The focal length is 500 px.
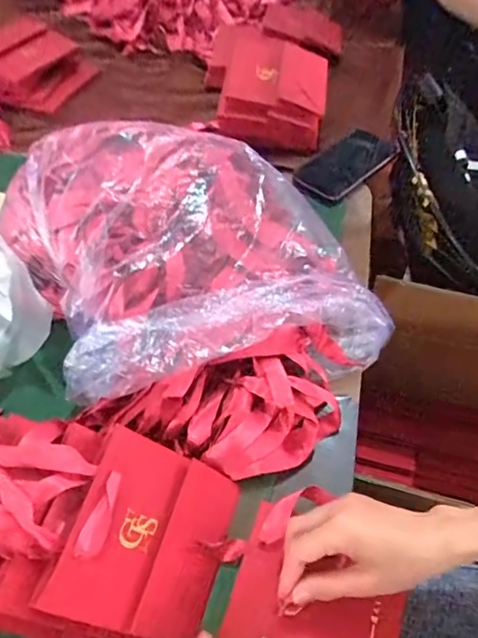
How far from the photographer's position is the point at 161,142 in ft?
1.765

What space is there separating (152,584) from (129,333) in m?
0.212

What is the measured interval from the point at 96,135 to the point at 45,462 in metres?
0.335

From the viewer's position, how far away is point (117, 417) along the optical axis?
49.3cm

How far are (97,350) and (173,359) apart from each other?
6.6 centimetres

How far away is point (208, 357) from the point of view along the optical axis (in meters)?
0.463

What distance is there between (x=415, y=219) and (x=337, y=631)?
1.896ft

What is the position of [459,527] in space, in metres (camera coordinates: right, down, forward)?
(0.166, 0.157, 0.348)

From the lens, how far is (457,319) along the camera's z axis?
74.3 centimetres

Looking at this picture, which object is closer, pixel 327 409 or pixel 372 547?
pixel 372 547

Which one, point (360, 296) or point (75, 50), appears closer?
point (360, 296)

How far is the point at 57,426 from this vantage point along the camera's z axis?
41.3 cm

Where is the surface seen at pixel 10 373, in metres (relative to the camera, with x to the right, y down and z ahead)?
(-0.241, 0.060, 0.549)

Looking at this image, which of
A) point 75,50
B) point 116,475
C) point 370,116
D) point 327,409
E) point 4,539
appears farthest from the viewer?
point 370,116

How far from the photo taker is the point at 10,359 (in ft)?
1.790

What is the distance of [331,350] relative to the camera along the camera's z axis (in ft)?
1.719

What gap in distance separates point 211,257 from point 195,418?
0.524 feet

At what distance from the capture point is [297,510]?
0.430 metres

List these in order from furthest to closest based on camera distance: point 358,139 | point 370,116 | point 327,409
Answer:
point 370,116 → point 358,139 → point 327,409

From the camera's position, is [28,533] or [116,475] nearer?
[28,533]

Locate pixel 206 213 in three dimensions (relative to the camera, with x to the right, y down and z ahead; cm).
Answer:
(-3.1, -10.3, 51.5)

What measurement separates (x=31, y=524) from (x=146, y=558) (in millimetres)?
91

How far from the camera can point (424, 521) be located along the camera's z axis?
1.159 ft
